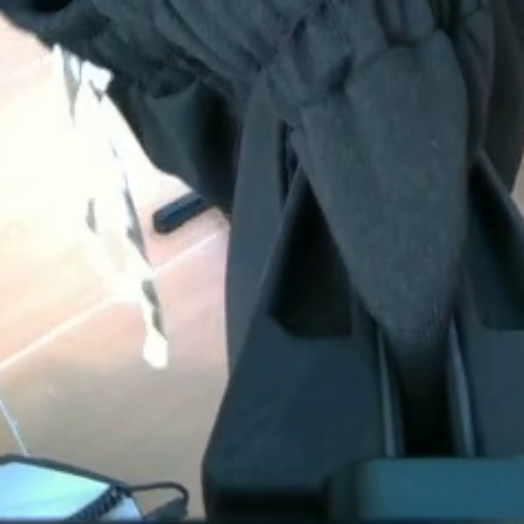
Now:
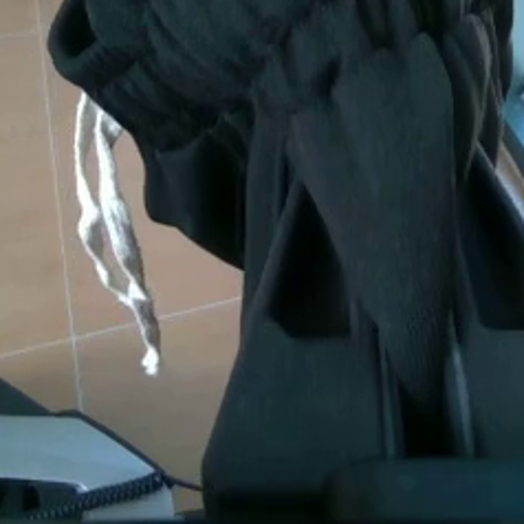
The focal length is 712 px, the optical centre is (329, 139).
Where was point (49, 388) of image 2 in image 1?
out of view
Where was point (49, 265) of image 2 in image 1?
out of view
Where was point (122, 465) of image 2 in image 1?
[73, 493]
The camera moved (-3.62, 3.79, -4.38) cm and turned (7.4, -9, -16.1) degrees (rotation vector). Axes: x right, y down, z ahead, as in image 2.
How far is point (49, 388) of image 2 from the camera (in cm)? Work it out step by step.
In image 1: out of view, so can't triangulate
Estimated depth ≈ 111.0 cm
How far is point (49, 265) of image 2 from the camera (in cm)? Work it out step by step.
In image 1: out of view, so can't triangulate
Estimated depth ≈ 124.1 cm
